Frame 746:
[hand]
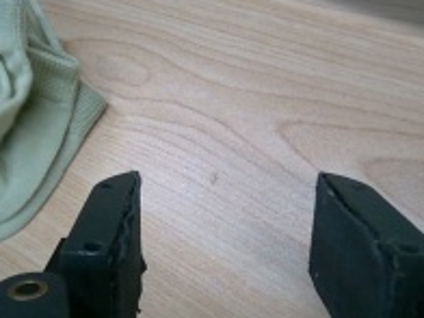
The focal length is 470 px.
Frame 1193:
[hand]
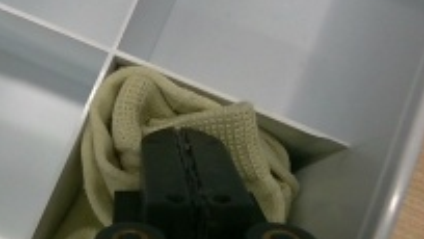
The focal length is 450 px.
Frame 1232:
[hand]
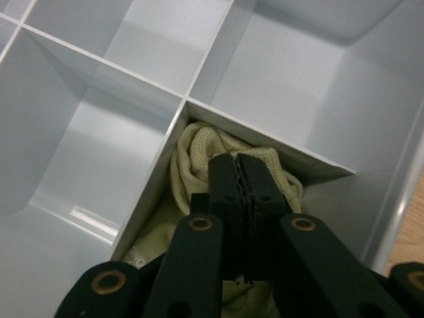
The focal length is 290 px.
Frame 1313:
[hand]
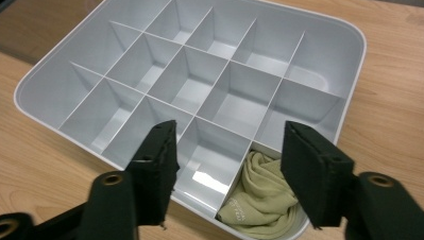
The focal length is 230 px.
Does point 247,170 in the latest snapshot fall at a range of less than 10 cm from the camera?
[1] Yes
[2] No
2
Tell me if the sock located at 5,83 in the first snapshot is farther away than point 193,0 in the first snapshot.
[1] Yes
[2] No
2
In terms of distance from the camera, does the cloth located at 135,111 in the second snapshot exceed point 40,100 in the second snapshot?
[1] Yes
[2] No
2
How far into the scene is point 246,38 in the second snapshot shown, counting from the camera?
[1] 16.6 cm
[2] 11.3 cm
1
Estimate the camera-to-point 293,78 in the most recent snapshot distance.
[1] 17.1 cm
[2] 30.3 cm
2
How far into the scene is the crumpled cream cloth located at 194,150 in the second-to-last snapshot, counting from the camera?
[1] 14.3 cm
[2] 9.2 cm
2
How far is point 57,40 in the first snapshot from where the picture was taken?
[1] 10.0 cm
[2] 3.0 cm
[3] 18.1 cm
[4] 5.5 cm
3
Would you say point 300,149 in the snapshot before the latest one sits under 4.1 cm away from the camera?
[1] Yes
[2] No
2
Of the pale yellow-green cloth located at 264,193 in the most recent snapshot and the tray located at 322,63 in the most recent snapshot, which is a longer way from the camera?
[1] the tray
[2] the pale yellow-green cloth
1
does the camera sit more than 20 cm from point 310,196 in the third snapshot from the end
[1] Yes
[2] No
2
